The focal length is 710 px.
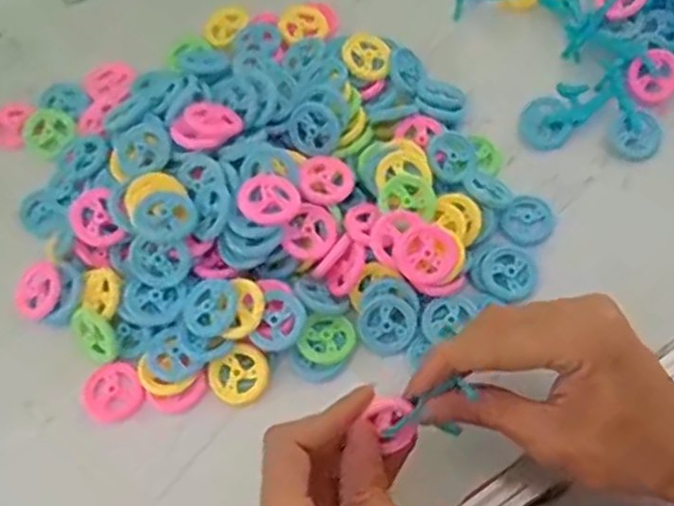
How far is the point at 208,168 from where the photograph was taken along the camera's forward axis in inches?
14.66

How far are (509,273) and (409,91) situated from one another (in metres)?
0.127

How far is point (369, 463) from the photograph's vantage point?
282 mm

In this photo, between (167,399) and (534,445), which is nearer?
(534,445)

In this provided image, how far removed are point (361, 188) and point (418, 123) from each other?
5.1 centimetres

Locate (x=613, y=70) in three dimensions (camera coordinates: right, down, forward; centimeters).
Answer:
(15.9, -10.5, 40.5)

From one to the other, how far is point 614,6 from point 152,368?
12.85 inches

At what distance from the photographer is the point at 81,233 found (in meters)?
0.373

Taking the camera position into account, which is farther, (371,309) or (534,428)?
(371,309)

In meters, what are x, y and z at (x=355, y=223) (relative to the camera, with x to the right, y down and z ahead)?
(0.010, -0.015, 0.366)

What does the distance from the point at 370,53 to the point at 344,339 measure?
0.171 meters

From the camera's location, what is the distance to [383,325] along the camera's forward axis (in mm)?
355

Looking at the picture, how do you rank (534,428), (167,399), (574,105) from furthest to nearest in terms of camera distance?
1. (574,105)
2. (167,399)
3. (534,428)

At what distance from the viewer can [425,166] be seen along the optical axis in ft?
1.245

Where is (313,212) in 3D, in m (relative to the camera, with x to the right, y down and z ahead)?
(-0.012, -0.020, 0.369)

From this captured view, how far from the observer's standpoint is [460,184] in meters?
0.384

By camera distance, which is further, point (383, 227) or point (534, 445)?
point (383, 227)

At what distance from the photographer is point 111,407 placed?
357mm

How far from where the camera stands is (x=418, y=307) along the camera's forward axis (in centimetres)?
35.5

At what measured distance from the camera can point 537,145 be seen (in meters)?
0.410

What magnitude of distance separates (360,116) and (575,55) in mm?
138

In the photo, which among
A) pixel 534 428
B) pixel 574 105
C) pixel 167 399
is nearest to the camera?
pixel 534 428

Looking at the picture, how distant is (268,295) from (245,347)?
0.091 ft
